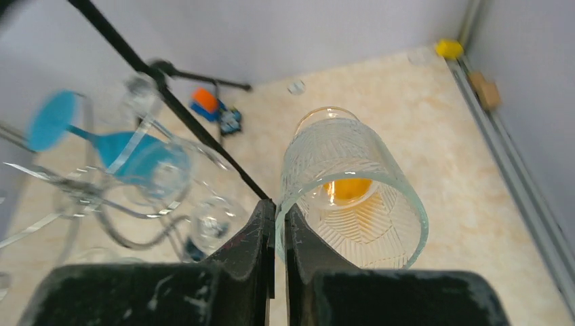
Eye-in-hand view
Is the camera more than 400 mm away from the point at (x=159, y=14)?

Yes

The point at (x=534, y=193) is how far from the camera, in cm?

About 49.5 cm

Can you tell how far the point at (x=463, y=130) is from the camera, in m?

About 0.564 m

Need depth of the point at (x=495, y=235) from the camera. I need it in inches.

About 18.5 in

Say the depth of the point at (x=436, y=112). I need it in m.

About 0.595 m

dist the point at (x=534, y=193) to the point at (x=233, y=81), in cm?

About 65.9 cm

